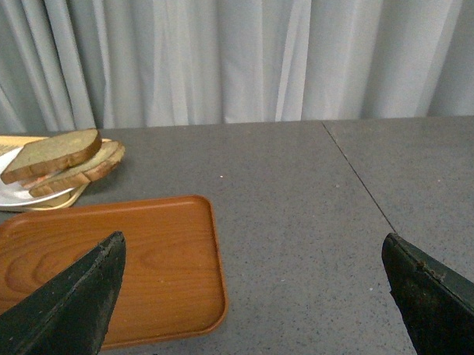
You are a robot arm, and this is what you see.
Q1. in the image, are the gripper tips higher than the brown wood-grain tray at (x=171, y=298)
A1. Yes.

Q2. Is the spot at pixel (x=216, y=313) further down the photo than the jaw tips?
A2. Yes.

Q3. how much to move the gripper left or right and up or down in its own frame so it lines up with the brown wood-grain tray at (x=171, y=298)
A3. The gripper should go 2.8 inches to the left and 8.9 inches down.

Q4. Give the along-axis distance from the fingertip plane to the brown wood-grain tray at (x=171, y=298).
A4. About 6.0 inches.

